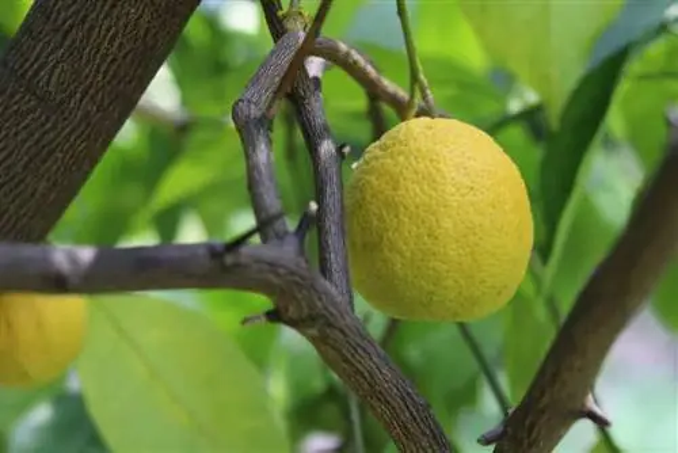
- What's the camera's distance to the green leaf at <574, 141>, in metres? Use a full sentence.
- Along the camera's viewing axis, the green leaf at <574, 141> is 0.772 m out.
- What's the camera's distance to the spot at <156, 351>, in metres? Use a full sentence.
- Along the camera's viewing axis, the spot at <156, 351> is 0.859 m out.
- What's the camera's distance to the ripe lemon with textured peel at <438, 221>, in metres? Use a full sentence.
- Along the camera's viewing axis, the ripe lemon with textured peel at <438, 221> is 0.657 m out.
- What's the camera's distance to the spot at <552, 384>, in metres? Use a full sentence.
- Along the camera's viewing axis, the spot at <552, 384> is 0.551 m out.
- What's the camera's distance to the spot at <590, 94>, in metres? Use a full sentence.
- Along the camera's viewing axis, the spot at <590, 94> is 0.771 m out.
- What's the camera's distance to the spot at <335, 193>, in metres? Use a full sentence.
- Along the camera's viewing axis, the spot at <335, 193> is 0.630 m out.
